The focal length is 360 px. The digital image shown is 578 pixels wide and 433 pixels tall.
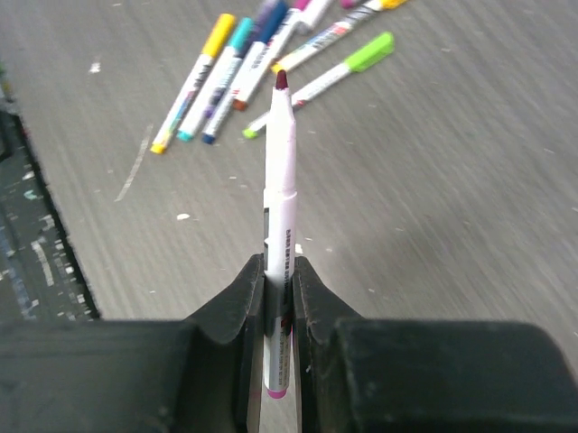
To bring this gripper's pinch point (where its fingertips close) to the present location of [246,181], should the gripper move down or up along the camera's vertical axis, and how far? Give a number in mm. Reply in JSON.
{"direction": "up", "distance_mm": 51}

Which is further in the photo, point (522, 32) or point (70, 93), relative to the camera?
point (70, 93)

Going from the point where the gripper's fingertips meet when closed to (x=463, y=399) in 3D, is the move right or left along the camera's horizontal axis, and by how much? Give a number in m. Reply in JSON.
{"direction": "right", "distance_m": 0.017}

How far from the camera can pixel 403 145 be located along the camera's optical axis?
0.913ft

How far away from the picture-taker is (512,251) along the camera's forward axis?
0.826ft

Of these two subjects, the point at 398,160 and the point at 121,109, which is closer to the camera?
the point at 398,160

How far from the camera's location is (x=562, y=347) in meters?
0.238

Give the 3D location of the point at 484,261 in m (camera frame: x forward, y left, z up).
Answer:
(0.255, -0.145, -0.029)

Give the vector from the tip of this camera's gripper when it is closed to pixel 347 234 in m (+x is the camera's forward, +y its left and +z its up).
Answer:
(0.132, -0.052, 0.007)

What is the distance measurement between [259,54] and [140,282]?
229 millimetres

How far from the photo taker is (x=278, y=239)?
0.110 meters

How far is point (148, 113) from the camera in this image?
0.339m

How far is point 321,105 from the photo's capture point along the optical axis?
29.8cm

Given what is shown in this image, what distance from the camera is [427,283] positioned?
0.863 feet

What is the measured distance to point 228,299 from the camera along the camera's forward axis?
9.5 centimetres

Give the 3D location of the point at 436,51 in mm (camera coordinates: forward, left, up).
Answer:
(280, -121, 134)

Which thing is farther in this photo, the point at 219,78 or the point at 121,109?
the point at 121,109

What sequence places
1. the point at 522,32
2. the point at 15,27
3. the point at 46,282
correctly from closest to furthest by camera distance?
the point at 522,32 < the point at 46,282 < the point at 15,27

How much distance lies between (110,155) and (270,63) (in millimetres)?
177

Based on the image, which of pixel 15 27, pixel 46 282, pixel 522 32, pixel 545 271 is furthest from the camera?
pixel 15 27

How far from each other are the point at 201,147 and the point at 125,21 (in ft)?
0.549

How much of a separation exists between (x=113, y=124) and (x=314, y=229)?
0.744 ft

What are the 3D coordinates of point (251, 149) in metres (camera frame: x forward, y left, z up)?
(0.309, 0.028, 0.062)

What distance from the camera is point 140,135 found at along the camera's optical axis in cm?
33.8

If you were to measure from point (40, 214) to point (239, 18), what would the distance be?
0.908 ft

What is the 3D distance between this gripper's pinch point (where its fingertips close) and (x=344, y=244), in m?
0.141

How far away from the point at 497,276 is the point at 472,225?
40 millimetres
